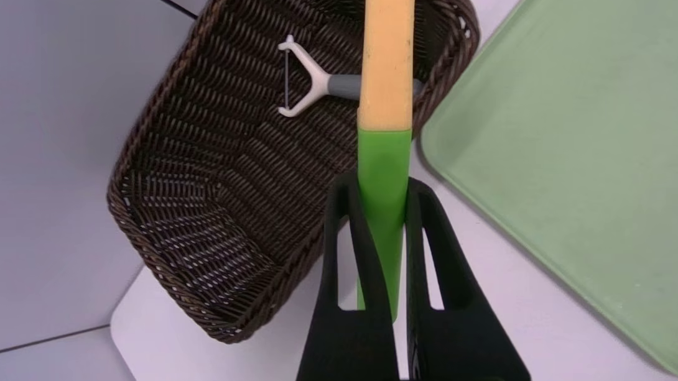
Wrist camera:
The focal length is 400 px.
what is the distance from camera to the spot at pixel (296, 209) minus the distance to the spot at pixel (676, 148)
Measure in millimeters.
124
If you stretched a string from the spot at pixel (64, 352) straight to the spot at pixel (22, 218), how long would it be (millimeters)?
211
Estimate the distance from the camera to the spot at pixel (216, 23). Measure in millimeters.
321
From the camera's point of view, is the spot at pixel (656, 75) or the spot at pixel (22, 218) farther away?
spot at pixel (22, 218)
closer to camera: the spot at pixel (615, 198) or the spot at pixel (64, 352)?
spot at pixel (615, 198)
